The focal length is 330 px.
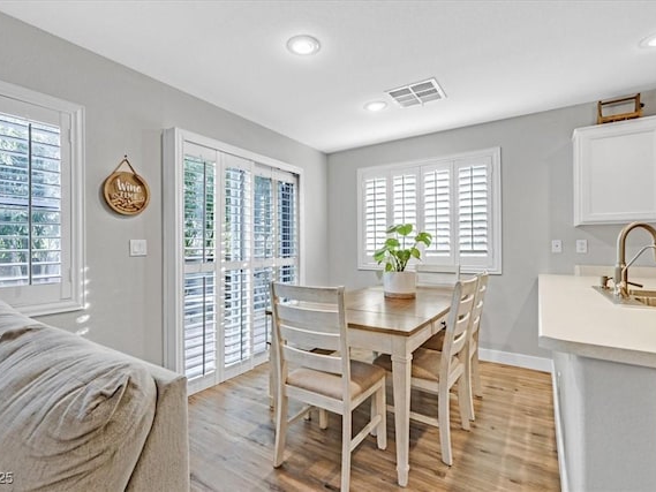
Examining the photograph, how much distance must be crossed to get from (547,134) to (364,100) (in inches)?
69.8

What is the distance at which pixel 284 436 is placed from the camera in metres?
1.79

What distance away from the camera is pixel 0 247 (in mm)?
1735

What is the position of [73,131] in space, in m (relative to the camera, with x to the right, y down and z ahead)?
(-1.60, -0.71, 2.03)

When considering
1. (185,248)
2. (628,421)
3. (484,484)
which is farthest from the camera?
(185,248)

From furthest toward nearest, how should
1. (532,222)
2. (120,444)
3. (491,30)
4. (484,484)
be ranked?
(532,222) → (491,30) → (484,484) → (120,444)

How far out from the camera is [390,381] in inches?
107

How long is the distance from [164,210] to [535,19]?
2.70 metres

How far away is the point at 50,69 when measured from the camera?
1956 mm

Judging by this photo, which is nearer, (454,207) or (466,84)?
(466,84)

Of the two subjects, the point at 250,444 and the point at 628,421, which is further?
the point at 250,444

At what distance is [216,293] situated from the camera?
2.88 m

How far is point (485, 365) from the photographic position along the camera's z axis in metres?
3.36

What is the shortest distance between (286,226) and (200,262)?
4.30 feet

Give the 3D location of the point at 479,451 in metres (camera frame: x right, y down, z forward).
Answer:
(0.87, 1.19, 1.97)

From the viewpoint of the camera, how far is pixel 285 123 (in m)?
3.49

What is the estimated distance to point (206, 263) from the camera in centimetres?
280

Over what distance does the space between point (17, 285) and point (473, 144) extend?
392 cm

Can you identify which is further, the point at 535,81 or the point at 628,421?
the point at 535,81

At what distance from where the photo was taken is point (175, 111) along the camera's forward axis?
2.65 metres

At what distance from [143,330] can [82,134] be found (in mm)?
1389

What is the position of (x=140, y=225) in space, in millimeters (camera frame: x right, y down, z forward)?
(-1382, -153, 2401)

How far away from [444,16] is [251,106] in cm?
178
